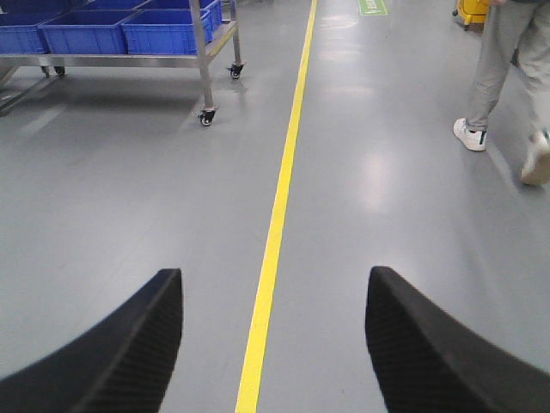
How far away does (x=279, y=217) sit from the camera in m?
1.792

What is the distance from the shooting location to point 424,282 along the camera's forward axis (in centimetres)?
146.7

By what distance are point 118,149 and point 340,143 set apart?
3.991ft

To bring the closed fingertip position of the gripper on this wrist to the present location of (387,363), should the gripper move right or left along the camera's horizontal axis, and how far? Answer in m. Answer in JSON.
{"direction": "right", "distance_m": 0.027}

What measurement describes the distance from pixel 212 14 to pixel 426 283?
80.02 inches

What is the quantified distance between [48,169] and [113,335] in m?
2.400

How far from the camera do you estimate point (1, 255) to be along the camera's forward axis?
5.506 ft

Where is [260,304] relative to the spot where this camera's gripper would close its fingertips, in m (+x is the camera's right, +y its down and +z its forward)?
(-0.041, 0.298, 1.128)

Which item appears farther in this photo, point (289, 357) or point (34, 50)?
point (34, 50)

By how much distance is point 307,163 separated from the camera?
6.995 ft

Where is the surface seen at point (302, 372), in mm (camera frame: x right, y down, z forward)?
(70, 452, 1069)

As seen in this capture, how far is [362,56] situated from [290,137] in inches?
57.72

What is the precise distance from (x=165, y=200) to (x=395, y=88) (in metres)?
1.627

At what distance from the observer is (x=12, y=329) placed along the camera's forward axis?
1.378 meters

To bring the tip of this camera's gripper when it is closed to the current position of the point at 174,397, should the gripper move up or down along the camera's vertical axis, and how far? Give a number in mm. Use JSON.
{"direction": "down", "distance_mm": 461}

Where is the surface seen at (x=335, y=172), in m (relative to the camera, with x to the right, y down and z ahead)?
(0.294, -0.097, 2.056)

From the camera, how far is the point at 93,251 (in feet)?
5.469

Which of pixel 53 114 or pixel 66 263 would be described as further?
pixel 53 114

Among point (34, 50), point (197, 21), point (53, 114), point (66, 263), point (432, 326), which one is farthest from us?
point (53, 114)

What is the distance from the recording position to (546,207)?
5.875 feet

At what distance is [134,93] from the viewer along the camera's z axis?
2.996 meters

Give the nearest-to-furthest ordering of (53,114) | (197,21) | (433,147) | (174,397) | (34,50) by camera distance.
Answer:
1. (174,397)
2. (433,147)
3. (197,21)
4. (34,50)
5. (53,114)

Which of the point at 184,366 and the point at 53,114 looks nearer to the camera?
the point at 184,366

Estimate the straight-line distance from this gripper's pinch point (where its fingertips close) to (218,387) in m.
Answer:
1.032

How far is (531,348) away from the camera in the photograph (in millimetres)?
1251

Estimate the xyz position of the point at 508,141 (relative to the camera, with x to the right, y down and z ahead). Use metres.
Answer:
(1.124, -0.246, 2.065)

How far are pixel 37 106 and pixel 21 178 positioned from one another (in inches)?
37.57
